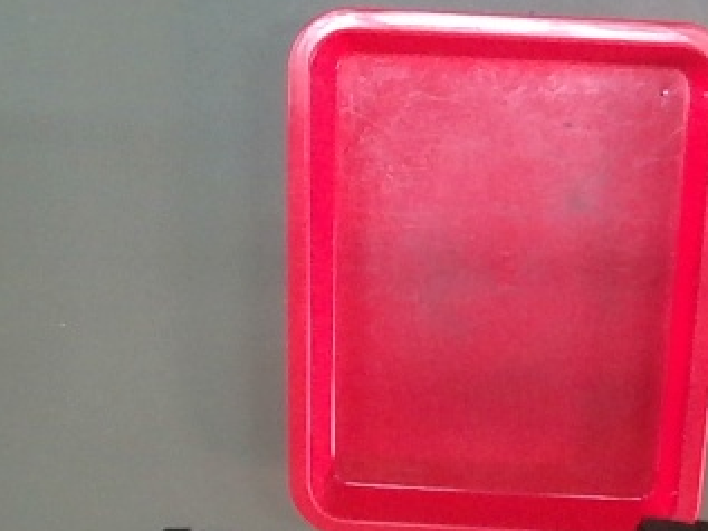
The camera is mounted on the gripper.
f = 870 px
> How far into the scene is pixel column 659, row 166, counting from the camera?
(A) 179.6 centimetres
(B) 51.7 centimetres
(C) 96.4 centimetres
B
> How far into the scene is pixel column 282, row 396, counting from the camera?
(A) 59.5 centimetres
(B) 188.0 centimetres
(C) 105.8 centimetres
A
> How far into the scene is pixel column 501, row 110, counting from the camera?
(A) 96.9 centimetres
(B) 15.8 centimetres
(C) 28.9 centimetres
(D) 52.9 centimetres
D
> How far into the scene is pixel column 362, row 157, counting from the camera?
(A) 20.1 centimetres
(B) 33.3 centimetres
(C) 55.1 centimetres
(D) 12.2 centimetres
C
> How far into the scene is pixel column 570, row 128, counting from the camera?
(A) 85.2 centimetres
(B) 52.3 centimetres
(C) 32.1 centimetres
B
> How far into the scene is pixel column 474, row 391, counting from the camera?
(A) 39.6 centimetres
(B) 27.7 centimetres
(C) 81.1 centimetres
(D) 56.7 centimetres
D
